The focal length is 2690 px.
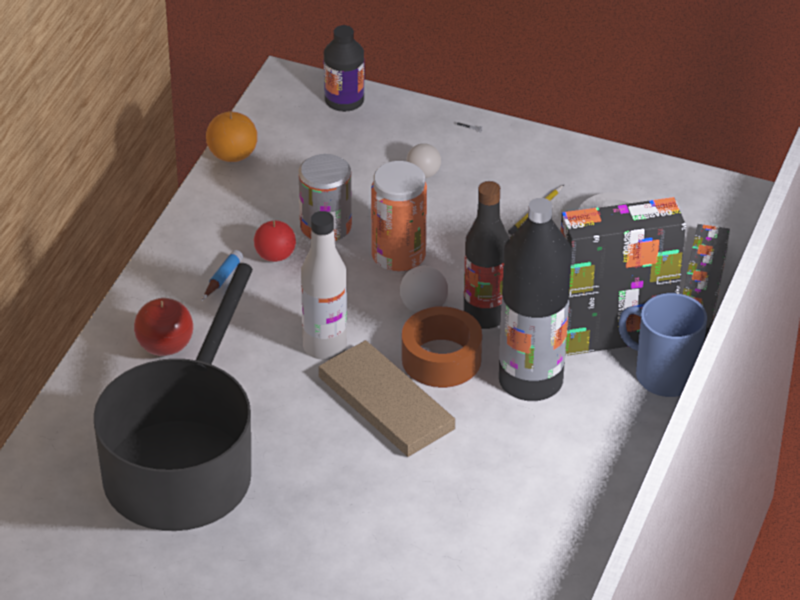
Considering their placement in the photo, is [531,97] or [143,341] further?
[531,97]

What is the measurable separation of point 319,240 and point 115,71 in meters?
0.662

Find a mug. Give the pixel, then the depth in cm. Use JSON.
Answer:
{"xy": [667, 342], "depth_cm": 353.4}

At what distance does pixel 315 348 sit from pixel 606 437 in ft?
1.358

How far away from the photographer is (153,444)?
3530mm

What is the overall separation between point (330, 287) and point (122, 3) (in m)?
0.686

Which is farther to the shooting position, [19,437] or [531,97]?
[531,97]

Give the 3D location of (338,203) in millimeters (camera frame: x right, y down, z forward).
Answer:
(-86, -135, 3772)

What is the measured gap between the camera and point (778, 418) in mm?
4168

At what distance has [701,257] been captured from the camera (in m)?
3.747

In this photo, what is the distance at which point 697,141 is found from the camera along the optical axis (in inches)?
197.55

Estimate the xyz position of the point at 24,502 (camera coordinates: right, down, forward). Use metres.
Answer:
(-0.483, 0.260, 3.460)

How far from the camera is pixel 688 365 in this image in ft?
11.707

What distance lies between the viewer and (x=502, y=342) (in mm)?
3560

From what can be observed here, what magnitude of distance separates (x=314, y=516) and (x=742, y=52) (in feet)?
6.797

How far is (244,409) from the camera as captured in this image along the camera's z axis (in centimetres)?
346.2

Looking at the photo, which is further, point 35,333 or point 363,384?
point 35,333

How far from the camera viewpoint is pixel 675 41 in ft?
17.177

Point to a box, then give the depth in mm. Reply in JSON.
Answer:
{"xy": [387, 398], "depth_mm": 3567}
